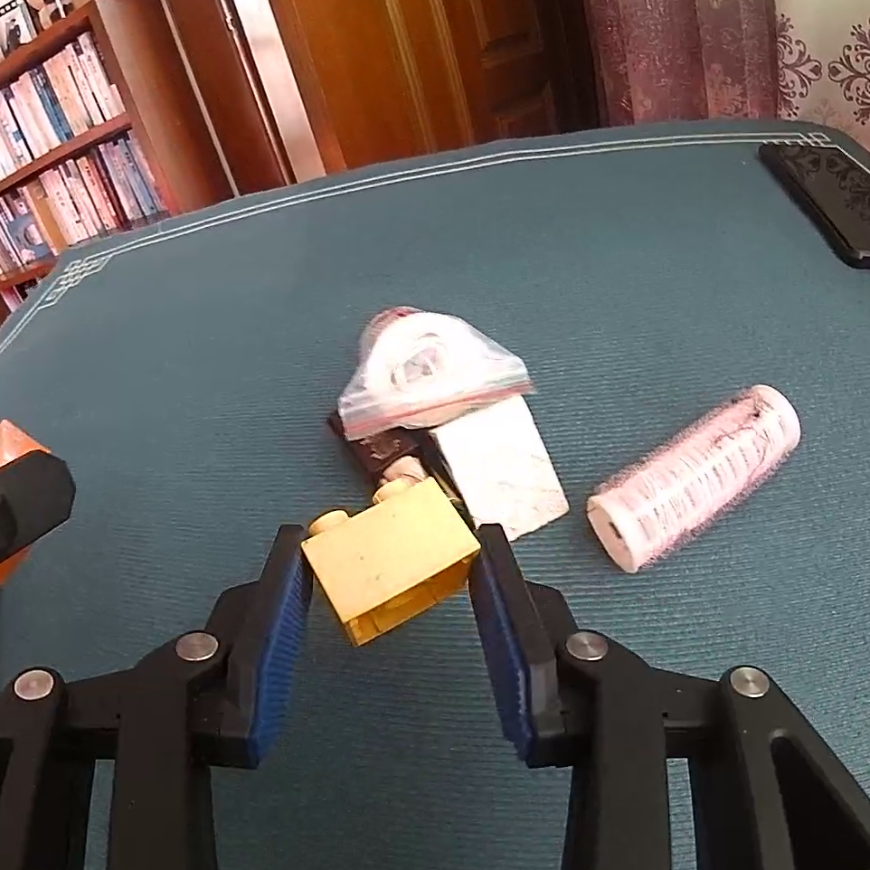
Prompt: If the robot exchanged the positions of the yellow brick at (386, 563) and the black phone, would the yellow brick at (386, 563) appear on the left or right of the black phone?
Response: Right

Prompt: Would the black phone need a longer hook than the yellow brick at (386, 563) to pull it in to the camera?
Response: Yes

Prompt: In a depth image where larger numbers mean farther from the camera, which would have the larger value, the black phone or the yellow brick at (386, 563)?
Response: The black phone

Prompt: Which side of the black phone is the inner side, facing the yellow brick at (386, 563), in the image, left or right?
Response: Left

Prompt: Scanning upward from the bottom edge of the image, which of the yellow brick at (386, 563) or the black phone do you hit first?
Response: The yellow brick

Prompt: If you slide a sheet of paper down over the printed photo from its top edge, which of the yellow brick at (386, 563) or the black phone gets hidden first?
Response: The black phone

